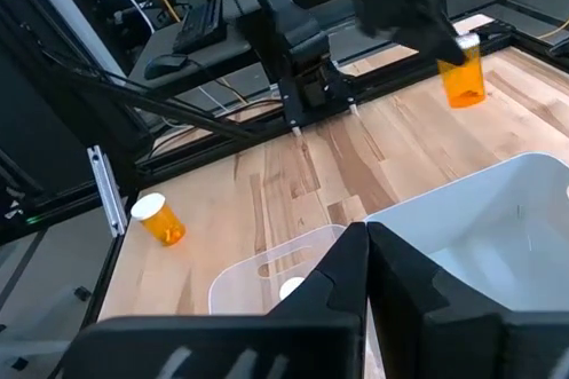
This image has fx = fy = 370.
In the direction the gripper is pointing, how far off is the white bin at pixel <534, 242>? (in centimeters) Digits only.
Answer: 21.7
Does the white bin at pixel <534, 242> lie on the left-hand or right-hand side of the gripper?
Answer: right
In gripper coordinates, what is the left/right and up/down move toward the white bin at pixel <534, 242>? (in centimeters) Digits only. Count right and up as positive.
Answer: (18.2, -13.2)
